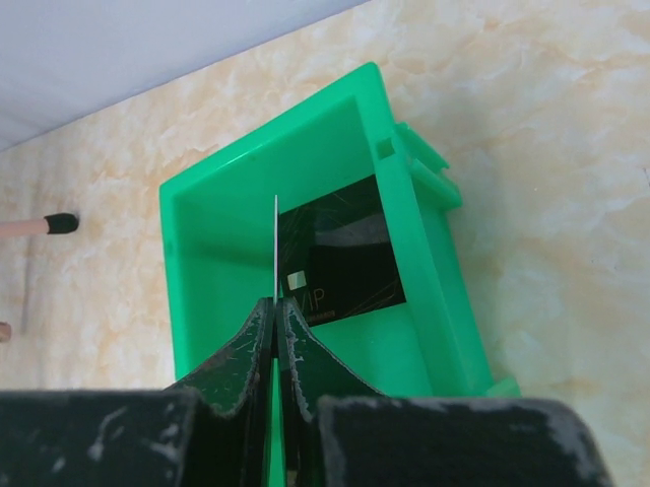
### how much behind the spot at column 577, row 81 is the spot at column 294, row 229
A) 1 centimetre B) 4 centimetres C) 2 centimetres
B

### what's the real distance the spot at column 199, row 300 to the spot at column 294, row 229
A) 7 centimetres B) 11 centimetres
A

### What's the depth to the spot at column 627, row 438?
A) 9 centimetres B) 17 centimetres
B

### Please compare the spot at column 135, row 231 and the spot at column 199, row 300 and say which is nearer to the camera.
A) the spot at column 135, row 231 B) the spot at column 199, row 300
B

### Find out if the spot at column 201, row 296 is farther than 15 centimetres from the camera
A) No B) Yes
B

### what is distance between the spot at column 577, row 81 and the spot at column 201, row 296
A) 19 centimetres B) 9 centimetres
A

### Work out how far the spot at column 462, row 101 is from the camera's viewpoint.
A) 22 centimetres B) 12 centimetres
A

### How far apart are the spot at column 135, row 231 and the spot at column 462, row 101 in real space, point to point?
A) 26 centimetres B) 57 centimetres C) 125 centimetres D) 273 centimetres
A

